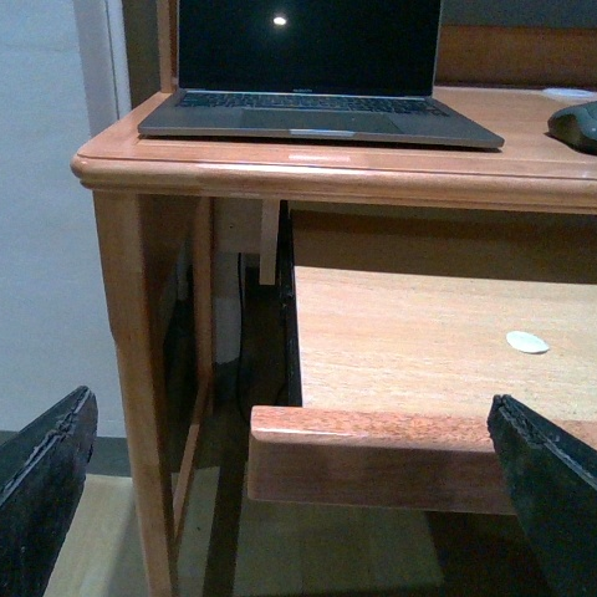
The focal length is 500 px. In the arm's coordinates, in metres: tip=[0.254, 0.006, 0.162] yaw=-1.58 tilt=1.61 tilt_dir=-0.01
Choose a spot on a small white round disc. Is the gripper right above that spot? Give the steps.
Small white round disc: pixel (529, 342)
Where the gripper would land: below the image
Error right in the image ≈ 0.173 m
Error up in the image ≈ 0.185 m
Image right, in the arm's axes = (cos(yaw), sin(yaw)) = (cos(-1.58), sin(-1.58)) = (-0.009, -1.000)
Image up, in the arm's axes = (-sin(yaw), cos(yaw)) = (1.000, -0.009)
Move = error right × image right + error up × image up = 0.173 × (-0.009, -1.000) + 0.185 × (1.000, -0.009) = (0.183, -0.175) m
Goal = tip + move = (0.254, 0.006) + (0.183, -0.175) = (0.437, -0.169) m
Length of the move = √(0.183² + (-0.175)²) = 0.253 m
Lined up (within 0.02 m)? 0.253 ≥ 0.02, so no
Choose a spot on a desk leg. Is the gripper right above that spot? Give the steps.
Desk leg: pixel (139, 374)
Where the gripper would land: below the image
Error right in the image ≈ -0.102 m
Error up in the image ≈ 0.300 m
Image right, in the arm's axes = (cos(yaw), sin(yaw)) = (cos(-1.58), sin(-1.58)) = (-0.009, -1.000)
Image up, in the arm's axes = (-sin(yaw), cos(yaw)) = (1.000, -0.009)
Move = error right × image right + error up × image up = -0.102 × (-0.009, -1.000) + 0.300 × (1.000, -0.009) = (0.301, 0.099) m
Goal = tip + move = (0.254, 0.006) + (0.301, 0.099) = (0.555, 0.105) m
Length of the move = √(0.301² + 0.099²) = 0.317 m
Lined up (within 0.02 m)? 0.317 ≥ 0.02, so no
